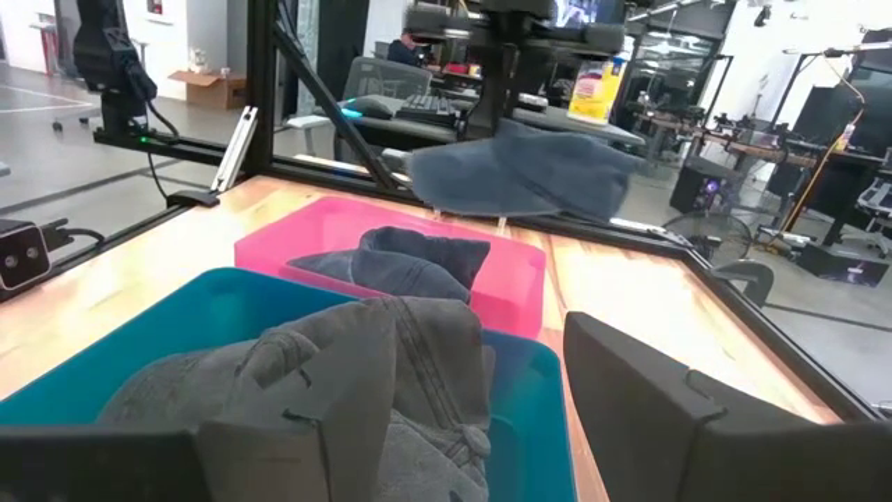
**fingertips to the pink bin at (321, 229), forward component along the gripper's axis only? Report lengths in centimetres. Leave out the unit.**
37

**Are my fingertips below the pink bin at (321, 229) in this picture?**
yes

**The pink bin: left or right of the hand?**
left

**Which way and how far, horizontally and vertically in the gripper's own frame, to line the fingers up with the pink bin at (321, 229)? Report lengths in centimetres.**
14 to the left and 9 down

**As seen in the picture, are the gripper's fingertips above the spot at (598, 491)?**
yes

